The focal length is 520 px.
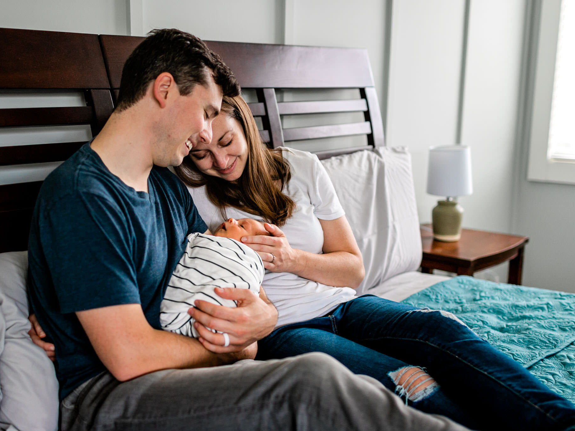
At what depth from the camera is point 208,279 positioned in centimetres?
117

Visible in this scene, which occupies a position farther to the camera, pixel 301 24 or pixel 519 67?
pixel 519 67

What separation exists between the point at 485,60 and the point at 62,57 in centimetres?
252

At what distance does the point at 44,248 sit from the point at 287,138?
1.18 metres

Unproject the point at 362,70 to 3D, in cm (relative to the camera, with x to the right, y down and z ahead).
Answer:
(33, -64, 229)

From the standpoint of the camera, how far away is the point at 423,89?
276cm

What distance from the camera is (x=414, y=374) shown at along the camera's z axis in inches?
46.1

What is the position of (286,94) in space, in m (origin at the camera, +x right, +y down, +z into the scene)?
(0.00, -0.49, 2.10)

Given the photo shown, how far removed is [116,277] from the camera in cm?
97

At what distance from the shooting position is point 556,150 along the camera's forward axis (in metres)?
3.23

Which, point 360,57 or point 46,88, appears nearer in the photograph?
point 46,88

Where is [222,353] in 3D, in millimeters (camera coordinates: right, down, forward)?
(-144, 307, 1156)

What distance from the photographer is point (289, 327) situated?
1.41m

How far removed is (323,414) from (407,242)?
1.33 metres

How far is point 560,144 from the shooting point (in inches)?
126

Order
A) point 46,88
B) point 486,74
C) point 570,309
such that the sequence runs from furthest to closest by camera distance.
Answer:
point 486,74 > point 570,309 > point 46,88

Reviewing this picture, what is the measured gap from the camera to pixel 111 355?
99cm

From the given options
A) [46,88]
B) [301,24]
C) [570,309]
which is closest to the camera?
[46,88]

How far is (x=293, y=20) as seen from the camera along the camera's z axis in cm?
208

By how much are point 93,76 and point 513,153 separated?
2861 mm

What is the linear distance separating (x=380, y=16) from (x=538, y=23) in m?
1.39

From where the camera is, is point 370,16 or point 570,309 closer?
point 570,309

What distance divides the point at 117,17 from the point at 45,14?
0.73 feet
